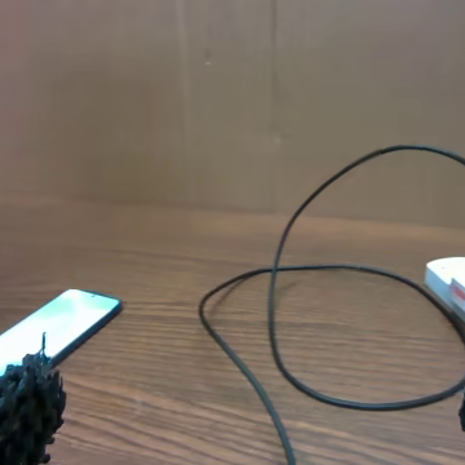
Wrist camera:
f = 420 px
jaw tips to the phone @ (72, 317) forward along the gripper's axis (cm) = 27
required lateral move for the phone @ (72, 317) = left
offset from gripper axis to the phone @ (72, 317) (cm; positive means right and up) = [-20, -18]
